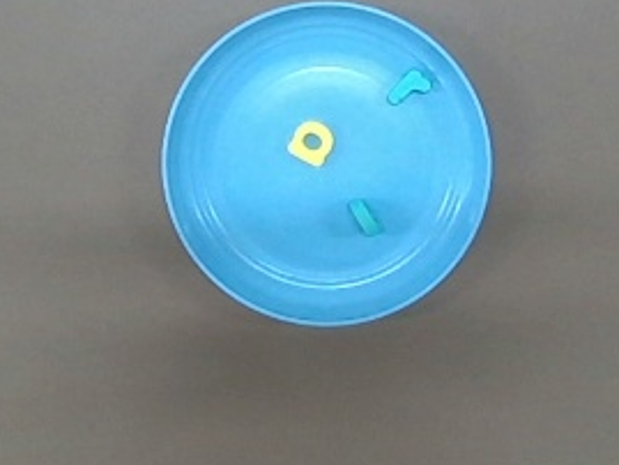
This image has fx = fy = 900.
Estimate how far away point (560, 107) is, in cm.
55.2
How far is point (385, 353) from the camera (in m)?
0.576
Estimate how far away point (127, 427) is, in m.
0.587
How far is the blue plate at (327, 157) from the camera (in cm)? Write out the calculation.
Physical size ≈ 19.6 cm
Opposite edges: (164, 164), (491, 164)
Size in pixels = 491 − 164 = 327 px
Depth = focal length × physical size ÷ size in pixels = 900 × 19.6 ÷ 327 = 53.9 cm
